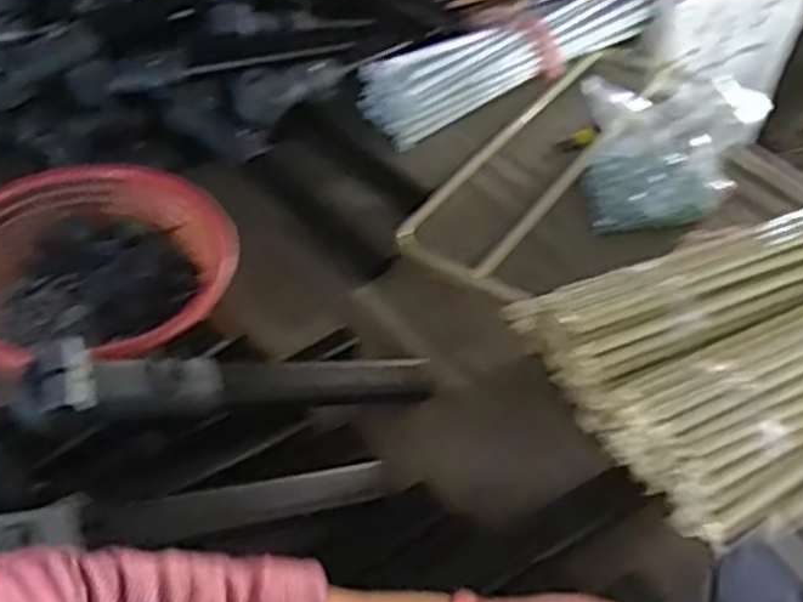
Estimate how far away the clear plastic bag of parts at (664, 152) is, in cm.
113.8
